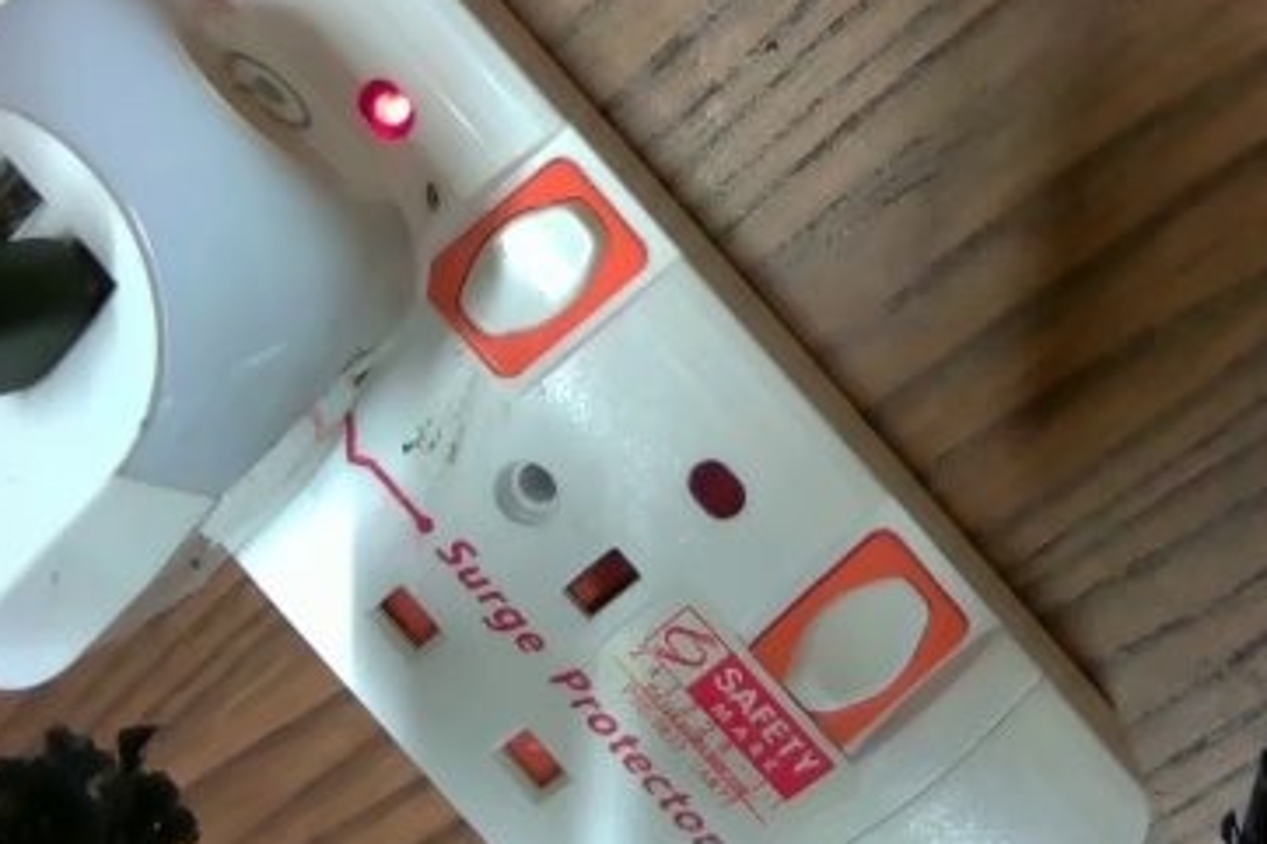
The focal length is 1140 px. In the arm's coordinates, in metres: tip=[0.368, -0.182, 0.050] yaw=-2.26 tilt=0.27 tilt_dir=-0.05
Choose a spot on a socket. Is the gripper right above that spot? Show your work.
Socket: at (635, 565)
Spot straight below the gripper: (745, 640)
Offset right in the picture: about -0.013 m
Offset up in the picture: about 0.008 m
Picture right, in the arm's axes = (cos(yaw), sin(yaw)) = (cos(-2.26), sin(-2.26)) = (-0.636, -0.772)
Picture up, in the arm's axes = (-sin(yaw), cos(yaw)) = (0.772, -0.636)
Move = offset right * picture right + offset up * picture up = -0.013 * (-0.636, -0.772) + 0.008 * (0.772, -0.636) = (0.014, 0.005) m
New position = tip + move = (0.368, -0.182) + (0.014, 0.005) = (0.382, -0.177) m
Distance to move = sqrt(0.014^2 + 0.005^2) = 0.015 m
Lined up (within 0.02 m)? 0.015 < 0.02, so yes
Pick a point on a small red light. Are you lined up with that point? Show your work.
Small red light: at (390, 103)
Spot straight below the gripper: (745, 640)
Offset right in the picture: about -0.040 m
Offset up in the picture: about 0.058 m
Picture right, in the arm's axes = (cos(yaw), sin(yaw)) = (cos(-2.26), sin(-2.26)) = (-0.636, -0.772)
Picture up, in the arm's axes = (-sin(yaw), cos(yaw)) = (0.772, -0.636)
Move = offset right * picture right + offset up * picture up = -0.040 * (-0.636, -0.772) + 0.058 * (0.772, -0.636) = (0.070, -0.006) m
New position = tip + move = (0.368, -0.182) + (0.070, -0.006) = (0.438, -0.188) m
Distance to move = sqrt(0.070^2 + (-0.006)^2) = 0.070 m
Lined up (within 0.02 m)? 0.070 >= 0.02, so no
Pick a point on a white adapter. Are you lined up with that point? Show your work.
White adapter: at (78, 390)
Spot straight below the gripper: (745, 640)
Offset right in the picture: about -0.053 m
Offset up in the picture: about 0.033 m
Picture right, in the arm's axes = (cos(yaw), sin(yaw)) = (cos(-2.26), sin(-2.26)) = (-0.636, -0.772)
Picture up, in the arm's axes = (-sin(yaw), cos(yaw)) = (0.772, -0.636)
Move = offset right * picture right + offset up * picture up = -0.053 * (-0.636, -0.772) + 0.033 * (0.772, -0.636) = (0.059, 0.020) m
New position = tip + move = (0.368, -0.182) + (0.059, 0.020) = (0.427, -0.162) m
Distance to move = sqrt(0.059^2 + 0.020^2) = 0.062 m
Lined up (within 0.02 m)? 0.062 >= 0.02, so no
